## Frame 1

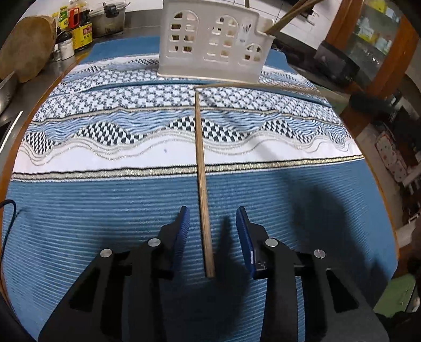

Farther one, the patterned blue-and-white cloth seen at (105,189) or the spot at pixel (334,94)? the spot at pixel (334,94)
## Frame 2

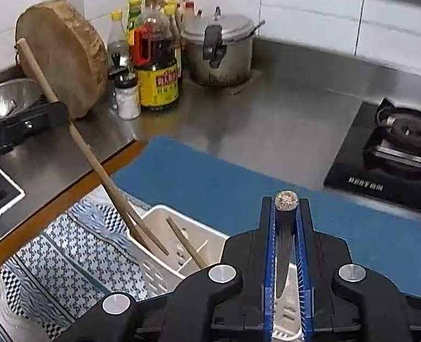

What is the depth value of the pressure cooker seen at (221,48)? 0.840 m
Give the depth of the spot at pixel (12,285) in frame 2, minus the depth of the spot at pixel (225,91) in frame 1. 0.189 m
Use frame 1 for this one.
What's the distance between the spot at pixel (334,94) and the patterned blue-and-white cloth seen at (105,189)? 1.153 m
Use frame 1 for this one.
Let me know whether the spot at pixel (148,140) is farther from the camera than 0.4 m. no
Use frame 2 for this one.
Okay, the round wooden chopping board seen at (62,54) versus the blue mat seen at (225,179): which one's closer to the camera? the blue mat
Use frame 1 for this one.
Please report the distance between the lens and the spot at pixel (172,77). 0.242 m
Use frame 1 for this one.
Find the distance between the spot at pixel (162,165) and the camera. 0.159 m
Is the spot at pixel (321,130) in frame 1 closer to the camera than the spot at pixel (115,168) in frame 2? yes
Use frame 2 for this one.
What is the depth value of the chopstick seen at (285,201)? 0.118 m
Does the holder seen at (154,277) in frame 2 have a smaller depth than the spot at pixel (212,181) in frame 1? no
